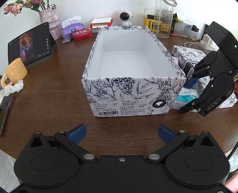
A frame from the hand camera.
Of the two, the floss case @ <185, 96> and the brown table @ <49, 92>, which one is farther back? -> The brown table
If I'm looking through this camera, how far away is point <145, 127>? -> 0.207 m
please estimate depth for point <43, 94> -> 0.260 m
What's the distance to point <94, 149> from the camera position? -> 0.179 m
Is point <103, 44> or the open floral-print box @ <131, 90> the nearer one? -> The open floral-print box @ <131, 90>
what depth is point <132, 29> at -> 0.323 m
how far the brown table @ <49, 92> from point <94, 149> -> 0.209 m
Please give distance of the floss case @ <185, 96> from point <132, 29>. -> 0.272 m
